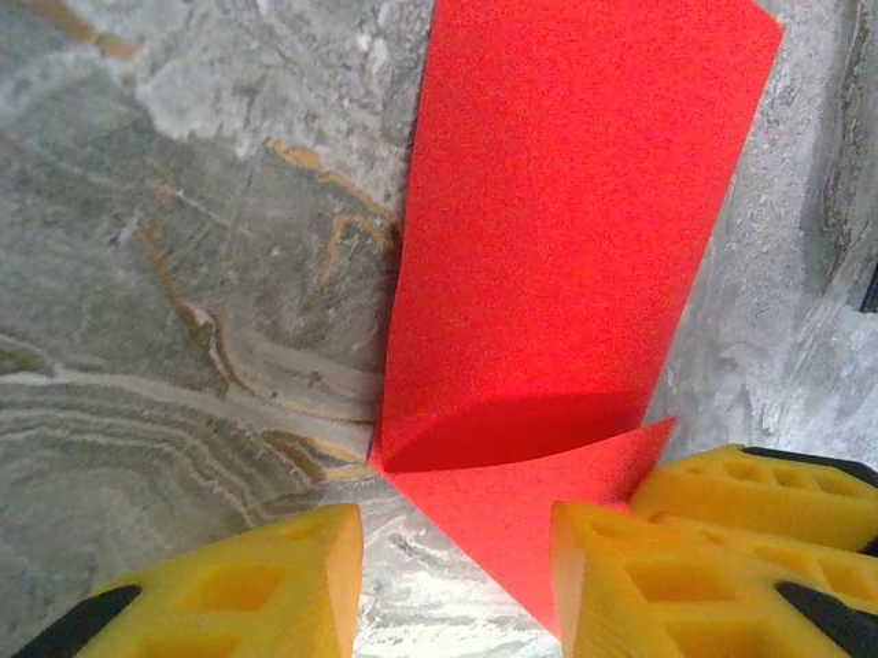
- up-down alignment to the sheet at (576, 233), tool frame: up by 4.1 centimetres
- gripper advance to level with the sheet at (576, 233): 4.2 centimetres
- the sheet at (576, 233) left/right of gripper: right
